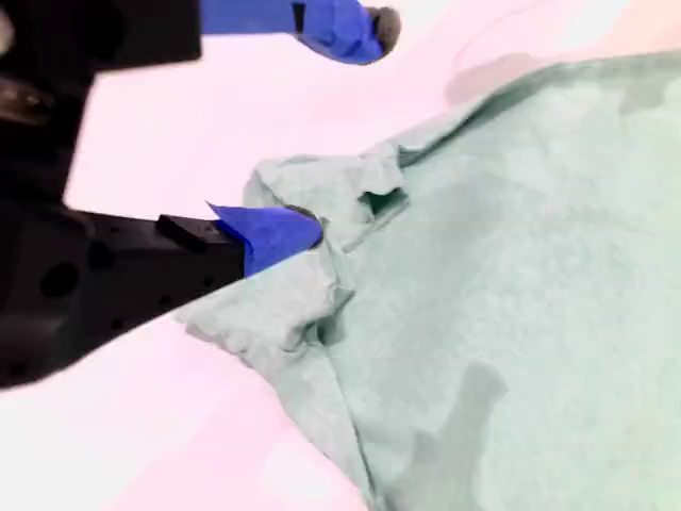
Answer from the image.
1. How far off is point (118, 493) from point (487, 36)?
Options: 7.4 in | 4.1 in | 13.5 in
13.5 in
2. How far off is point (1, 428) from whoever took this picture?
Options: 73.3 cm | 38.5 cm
38.5 cm
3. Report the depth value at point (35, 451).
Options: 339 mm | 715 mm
339 mm
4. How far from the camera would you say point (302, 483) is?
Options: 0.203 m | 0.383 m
0.203 m
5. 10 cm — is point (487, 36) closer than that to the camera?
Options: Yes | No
No
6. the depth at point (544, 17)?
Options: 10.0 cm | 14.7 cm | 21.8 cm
21.8 cm
